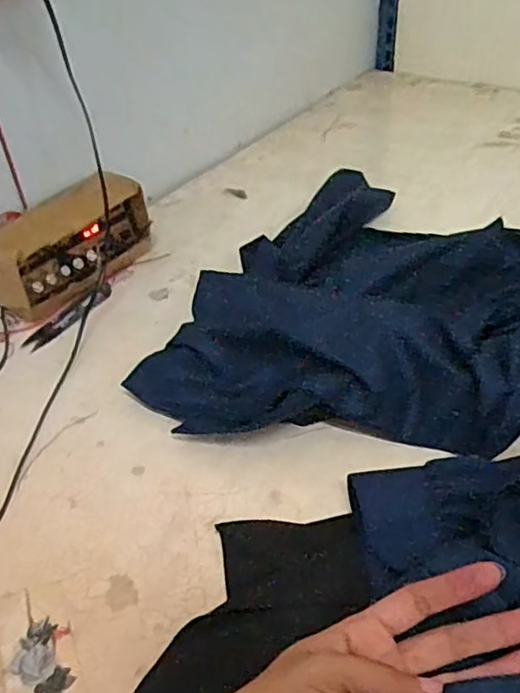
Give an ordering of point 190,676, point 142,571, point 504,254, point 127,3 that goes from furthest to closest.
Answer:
point 127,3
point 504,254
point 142,571
point 190,676

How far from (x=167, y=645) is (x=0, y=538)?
0.160 m

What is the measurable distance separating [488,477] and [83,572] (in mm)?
288

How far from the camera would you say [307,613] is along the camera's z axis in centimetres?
36.1

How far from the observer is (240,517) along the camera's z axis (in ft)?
1.438

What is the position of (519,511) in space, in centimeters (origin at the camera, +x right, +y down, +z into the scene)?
(17.0, 10.9, 39.3)

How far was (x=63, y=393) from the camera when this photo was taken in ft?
1.816

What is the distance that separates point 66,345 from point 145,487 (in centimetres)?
19.7

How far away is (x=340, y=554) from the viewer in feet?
1.296

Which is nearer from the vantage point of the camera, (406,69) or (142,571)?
(142,571)

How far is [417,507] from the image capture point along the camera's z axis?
1.340 feet

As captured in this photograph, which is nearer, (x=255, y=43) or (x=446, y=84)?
(x=255, y=43)

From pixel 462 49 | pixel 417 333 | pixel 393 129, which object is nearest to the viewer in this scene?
pixel 417 333

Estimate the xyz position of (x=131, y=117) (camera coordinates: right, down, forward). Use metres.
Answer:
(-0.155, -0.271, 0.787)

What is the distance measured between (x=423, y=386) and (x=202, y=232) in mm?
369

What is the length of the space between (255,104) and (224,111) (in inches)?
2.60

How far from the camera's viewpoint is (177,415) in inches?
20.12

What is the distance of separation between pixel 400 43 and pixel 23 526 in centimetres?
99.6

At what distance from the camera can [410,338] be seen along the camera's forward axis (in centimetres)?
50.3

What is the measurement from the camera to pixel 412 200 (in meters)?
0.780

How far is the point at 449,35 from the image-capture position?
41.93 inches

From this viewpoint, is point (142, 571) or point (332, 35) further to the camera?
point (332, 35)

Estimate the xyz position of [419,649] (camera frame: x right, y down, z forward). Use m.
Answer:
(0.081, 0.154, 0.295)
